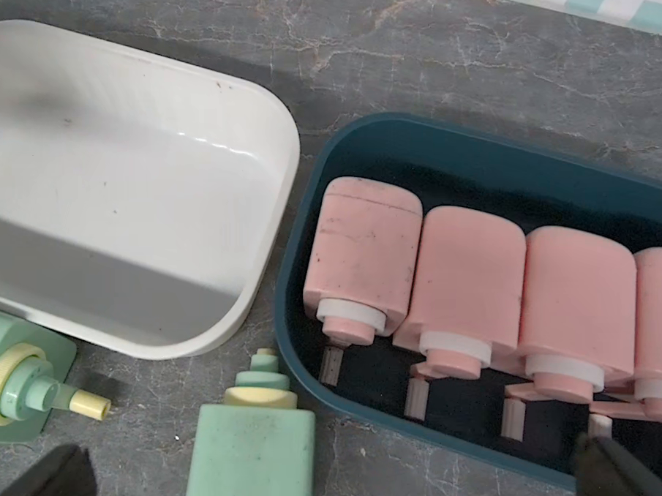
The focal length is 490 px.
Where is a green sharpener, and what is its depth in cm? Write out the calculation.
Location: (245, 476)
Endpoints: (191, 462), (312, 476)
Apparent span = sqrt((312 - 191)^2 + (476 - 462)^2) = 122 px
True span ≈ 5.3 cm
Depth = focal length * true span / apparent span = 490 * 5.3 / 122 = 21.3 cm
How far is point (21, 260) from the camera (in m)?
0.328
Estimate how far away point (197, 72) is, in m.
0.315
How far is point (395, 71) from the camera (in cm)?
40.2
